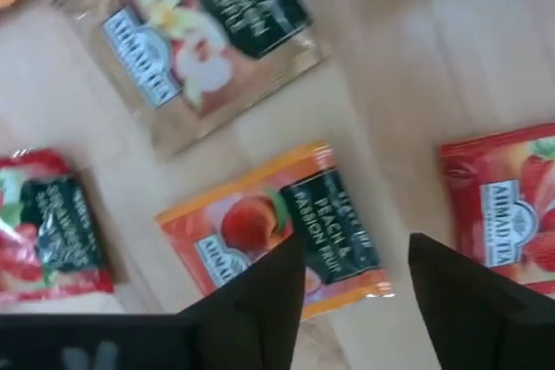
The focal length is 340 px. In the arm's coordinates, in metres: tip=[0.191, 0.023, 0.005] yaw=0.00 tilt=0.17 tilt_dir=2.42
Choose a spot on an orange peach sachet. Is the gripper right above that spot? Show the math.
Orange peach sachet: pixel (327, 228)
Going straight down, the gripper lands at: (360, 226)
Offset right in the image ~ -0.013 m
Offset up in the image ~ -0.001 m
Image right, in the arm's axes = (cos(yaw), sin(yaw)) = (cos(0.00), sin(0.00)) = (1.000, 0.000)
Image up, in the arm's axes = (-sin(yaw), cos(yaw)) = (0.000, 1.000)
Move = offset right * image right + offset up * image up = -0.013 * (1.000, 0.000) + (-0.001) * (0.000, 1.000) = (-0.013, -0.001) m
New position = tip + move = (0.191, 0.023) + (-0.013, -0.001) = (0.178, 0.022) m
Length of the move = sqrt((-0.013)**2 + (-0.001)**2) = 0.013 m
Lined up (within 0.02 m)? 0.013 < 0.02, so yes
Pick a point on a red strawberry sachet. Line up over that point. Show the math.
Red strawberry sachet: pixel (552, 222)
Going straight down, the gripper lands at: (360, 226)
Offset right in the image ~ 0.066 m
Offset up in the image ~ 0.006 m
Image right, in the arm's axes = (cos(yaw), sin(yaw)) = (cos(0.00), sin(0.00)) = (1.000, 0.000)
Image up, in the arm's axes = (-sin(yaw), cos(yaw)) = (0.000, 1.000)
Move = offset right * image right + offset up * image up = 0.066 * (1.000, 0.000) + 0.006 * (0.000, 1.000) = (0.066, 0.006) m
New position = tip + move = (0.191, 0.023) + (0.066, 0.006) = (0.257, 0.029) m
Length of the move = sqrt(0.066**2 + 0.006**2) = 0.066 m
Lined up before moving (within 0.02 m)? 0.066 >= 0.02, so no
